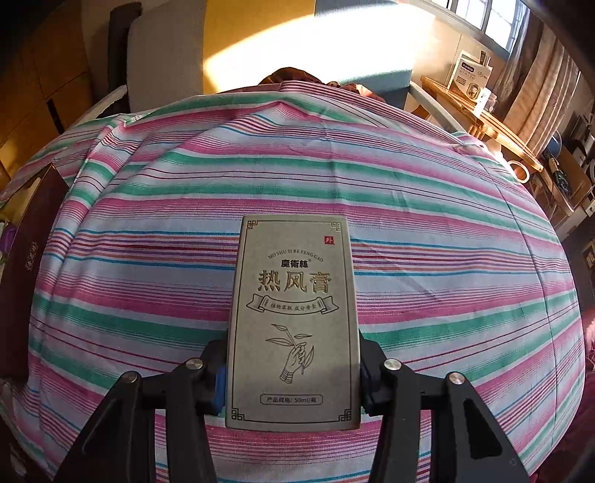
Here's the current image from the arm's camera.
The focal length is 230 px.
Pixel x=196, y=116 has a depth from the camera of 257 millimeters.
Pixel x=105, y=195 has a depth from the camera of 179 millimeters.
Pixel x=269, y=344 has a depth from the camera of 82 millimeters.
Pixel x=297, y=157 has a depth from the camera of 235 millimeters.
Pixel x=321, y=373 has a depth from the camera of 79 millimeters.
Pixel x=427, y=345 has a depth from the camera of 144 millimeters.
